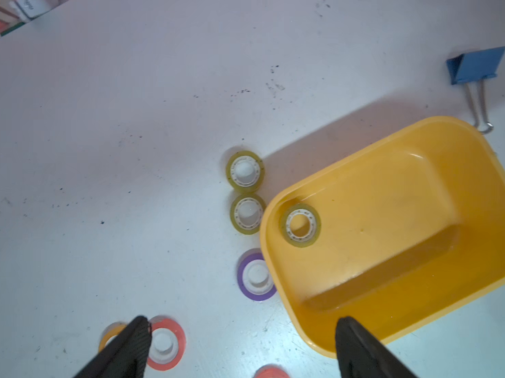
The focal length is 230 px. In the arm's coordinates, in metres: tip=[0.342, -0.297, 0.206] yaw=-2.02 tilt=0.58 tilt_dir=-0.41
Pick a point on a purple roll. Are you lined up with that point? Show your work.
Purple roll: pixel (255, 279)
Going straight down, the gripper lands at: (244, 263)
Error right in the image ≈ 0.013 m
Error up in the image ≈ -0.019 m
Image right, in the arm's axes = (cos(yaw), sin(yaw)) = (cos(-2.02), sin(-2.02)) = (-0.434, -0.901)
Image up, in the arm's axes = (-sin(yaw), cos(yaw)) = (0.901, -0.434)
Move = error right × image right + error up × image up = 0.013 × (-0.434, -0.901) + (-0.019) × (0.901, -0.434) = (-0.023, -0.003) m
Target = tip + move = (0.342, -0.297) + (-0.023, -0.003) = (0.319, -0.300) m
Distance to move = √((-0.023)² + (-0.003)²) = 0.023 m
Lined up (within 0.02 m)? 0.023 ≥ 0.02, so no
